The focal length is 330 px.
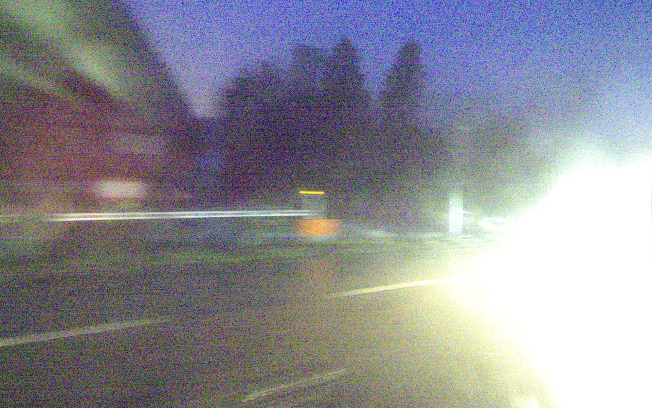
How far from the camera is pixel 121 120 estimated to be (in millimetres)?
18736

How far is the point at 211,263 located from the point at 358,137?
1298cm

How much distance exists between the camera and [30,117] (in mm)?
17630

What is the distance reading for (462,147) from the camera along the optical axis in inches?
594

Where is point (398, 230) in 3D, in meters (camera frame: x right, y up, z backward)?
(3.55, -1.16, -16.95)

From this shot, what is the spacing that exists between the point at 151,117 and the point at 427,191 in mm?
17775

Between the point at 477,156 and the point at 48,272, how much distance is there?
81.9ft

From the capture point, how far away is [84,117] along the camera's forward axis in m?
17.9

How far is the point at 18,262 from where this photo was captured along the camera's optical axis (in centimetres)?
740

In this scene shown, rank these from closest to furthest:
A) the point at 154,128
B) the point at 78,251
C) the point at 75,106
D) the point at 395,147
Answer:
the point at 78,251 < the point at 75,106 < the point at 154,128 < the point at 395,147

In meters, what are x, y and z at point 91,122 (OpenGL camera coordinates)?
(-13.41, 4.57, -18.93)

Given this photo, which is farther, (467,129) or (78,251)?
(467,129)

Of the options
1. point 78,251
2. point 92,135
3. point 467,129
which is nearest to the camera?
point 78,251

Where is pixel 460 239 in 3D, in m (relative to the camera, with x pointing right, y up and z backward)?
(5.63, -1.35, -14.23)

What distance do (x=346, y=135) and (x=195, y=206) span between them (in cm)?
1340

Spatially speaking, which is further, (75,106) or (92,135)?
(92,135)

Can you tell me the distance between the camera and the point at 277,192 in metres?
10.7

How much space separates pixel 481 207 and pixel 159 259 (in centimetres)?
2095

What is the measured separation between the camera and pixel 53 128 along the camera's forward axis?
56.4 feet

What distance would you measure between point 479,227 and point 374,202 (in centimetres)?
649

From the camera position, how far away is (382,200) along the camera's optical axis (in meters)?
18.5

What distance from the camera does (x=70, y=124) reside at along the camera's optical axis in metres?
17.5
